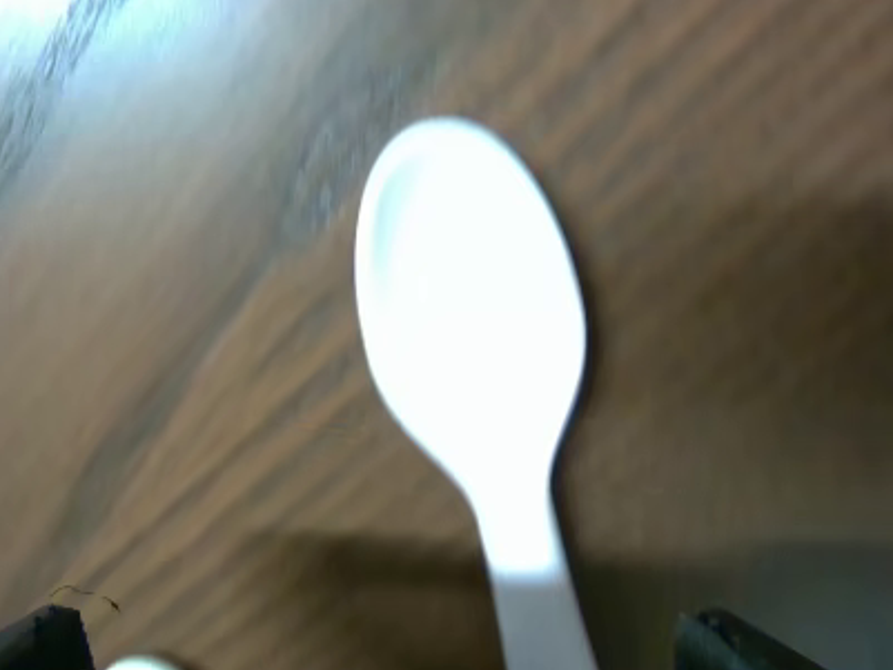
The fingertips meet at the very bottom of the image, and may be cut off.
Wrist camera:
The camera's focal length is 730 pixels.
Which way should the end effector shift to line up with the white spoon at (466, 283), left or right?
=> Right
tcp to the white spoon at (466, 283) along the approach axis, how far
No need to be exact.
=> 0.04 m
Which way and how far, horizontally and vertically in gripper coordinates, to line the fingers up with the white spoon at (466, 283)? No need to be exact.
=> Right: 0.02 m, up: 0.04 m
